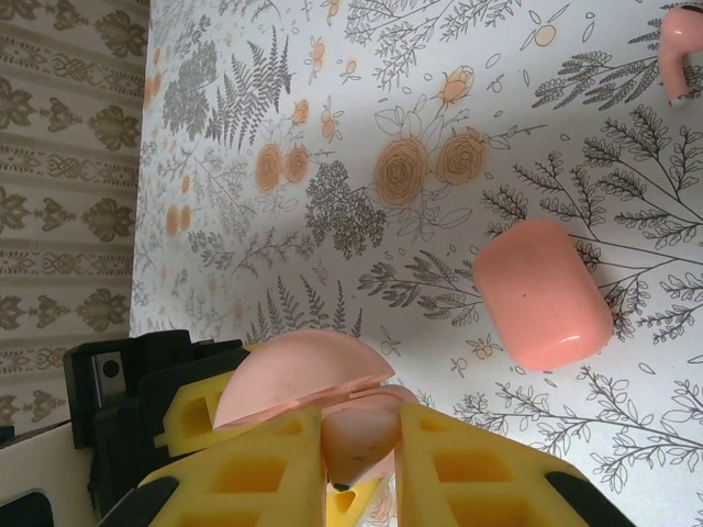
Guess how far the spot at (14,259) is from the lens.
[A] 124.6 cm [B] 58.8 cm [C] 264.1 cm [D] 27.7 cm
[B] 58.8 cm
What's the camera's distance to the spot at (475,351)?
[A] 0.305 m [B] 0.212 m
[B] 0.212 m
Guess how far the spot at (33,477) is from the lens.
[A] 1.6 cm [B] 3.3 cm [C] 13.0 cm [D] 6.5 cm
[C] 13.0 cm
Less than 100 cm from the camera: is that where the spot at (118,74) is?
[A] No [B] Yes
[B] Yes
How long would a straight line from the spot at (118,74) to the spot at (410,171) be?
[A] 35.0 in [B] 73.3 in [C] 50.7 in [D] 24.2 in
[D] 24.2 in
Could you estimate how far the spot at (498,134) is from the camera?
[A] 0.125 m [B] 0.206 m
[B] 0.206 m
